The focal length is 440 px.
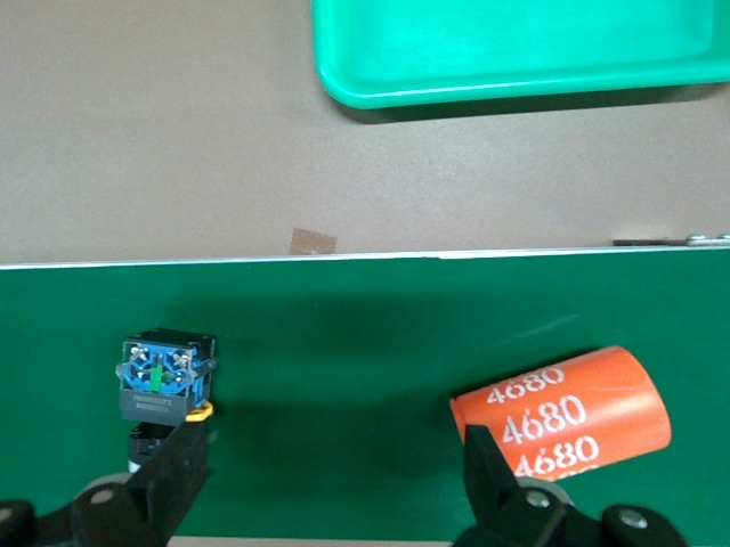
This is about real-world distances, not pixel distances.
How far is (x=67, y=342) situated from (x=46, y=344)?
0.040ft

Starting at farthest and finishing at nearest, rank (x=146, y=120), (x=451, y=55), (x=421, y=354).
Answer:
1. (x=146, y=120)
2. (x=451, y=55)
3. (x=421, y=354)

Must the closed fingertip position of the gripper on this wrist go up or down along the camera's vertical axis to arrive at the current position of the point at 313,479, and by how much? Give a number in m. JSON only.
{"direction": "down", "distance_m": 0.046}

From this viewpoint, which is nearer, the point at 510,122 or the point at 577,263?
the point at 577,263

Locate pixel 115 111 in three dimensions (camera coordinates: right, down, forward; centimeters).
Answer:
(-16.8, -10.9, 29.1)

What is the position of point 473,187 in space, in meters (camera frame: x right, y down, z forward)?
(0.067, -0.055, 0.278)

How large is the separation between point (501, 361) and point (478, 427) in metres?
0.081

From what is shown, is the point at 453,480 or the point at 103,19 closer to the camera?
the point at 453,480

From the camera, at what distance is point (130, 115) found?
0.291m

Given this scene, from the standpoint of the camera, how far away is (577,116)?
0.269m

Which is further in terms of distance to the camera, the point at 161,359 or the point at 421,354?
the point at 421,354

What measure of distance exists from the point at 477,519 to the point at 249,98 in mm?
265

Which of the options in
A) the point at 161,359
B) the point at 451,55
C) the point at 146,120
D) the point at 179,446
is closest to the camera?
the point at 179,446

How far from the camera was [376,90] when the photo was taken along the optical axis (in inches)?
10.12

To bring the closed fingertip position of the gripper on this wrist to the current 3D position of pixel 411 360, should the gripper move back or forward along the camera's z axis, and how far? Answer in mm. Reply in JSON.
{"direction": "forward", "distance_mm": 56}

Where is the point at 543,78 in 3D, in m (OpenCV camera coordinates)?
(0.100, -0.112, 0.249)

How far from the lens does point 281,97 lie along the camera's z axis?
282mm

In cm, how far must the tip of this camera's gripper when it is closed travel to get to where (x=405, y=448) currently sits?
7.3

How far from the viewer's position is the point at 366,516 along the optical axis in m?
0.228

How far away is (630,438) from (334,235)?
0.632 feet

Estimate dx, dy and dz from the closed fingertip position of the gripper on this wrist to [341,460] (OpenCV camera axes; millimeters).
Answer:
(-3, 36, 63)

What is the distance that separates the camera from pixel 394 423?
0.223 metres

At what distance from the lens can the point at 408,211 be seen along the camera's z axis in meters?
0.282

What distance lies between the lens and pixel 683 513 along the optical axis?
216 mm

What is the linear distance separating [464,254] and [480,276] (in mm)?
13

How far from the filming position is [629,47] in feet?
0.858

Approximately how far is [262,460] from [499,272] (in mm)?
154
